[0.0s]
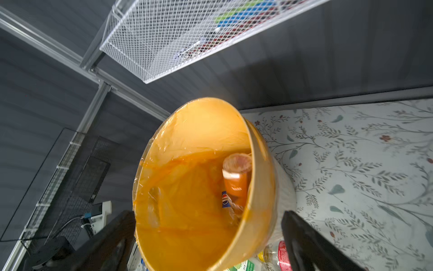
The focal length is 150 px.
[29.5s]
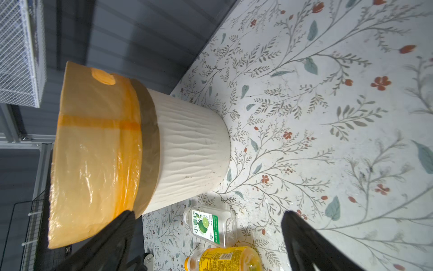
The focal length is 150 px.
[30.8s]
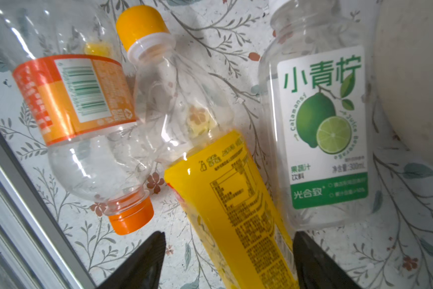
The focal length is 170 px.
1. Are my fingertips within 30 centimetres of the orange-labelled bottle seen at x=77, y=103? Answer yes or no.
yes
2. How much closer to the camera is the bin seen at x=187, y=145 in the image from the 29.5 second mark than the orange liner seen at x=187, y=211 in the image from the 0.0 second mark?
9.6 centimetres
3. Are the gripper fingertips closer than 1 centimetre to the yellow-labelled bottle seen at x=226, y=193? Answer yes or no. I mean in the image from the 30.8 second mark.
no
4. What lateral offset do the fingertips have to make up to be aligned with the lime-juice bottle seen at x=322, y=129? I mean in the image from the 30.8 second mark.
6.2 centimetres right
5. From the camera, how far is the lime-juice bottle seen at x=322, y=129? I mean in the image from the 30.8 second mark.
10.9 centimetres
